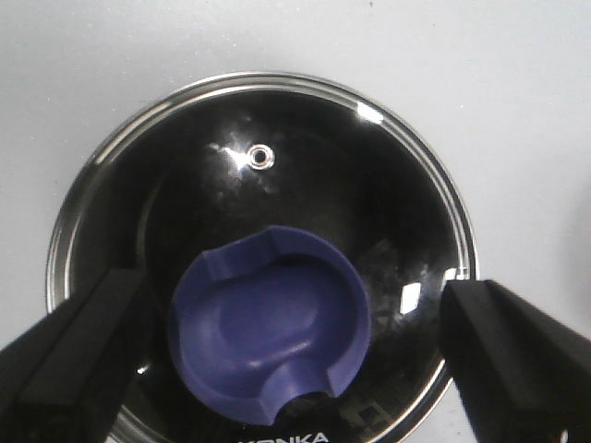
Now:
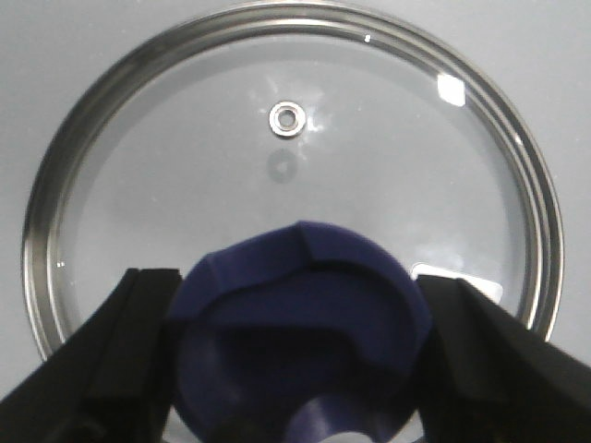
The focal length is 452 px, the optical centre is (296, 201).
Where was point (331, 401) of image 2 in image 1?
moved
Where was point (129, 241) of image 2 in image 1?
out of view
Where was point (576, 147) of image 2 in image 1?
[15, 213]
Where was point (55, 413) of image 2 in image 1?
on the gripper
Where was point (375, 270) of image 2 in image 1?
on the gripper
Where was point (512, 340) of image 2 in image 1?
on the gripper
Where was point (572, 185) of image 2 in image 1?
[21, 235]
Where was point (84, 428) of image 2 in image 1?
on the gripper
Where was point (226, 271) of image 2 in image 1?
on the gripper
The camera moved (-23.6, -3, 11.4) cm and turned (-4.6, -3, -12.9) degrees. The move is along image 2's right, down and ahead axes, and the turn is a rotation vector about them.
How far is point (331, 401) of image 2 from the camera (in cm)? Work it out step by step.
Match in image 1: it moved, so can't triangulate
Estimated depth: about 8.9 cm
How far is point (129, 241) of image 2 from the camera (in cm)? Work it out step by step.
Match in image 1: out of view, so can't triangulate
Estimated depth: about 15.7 cm
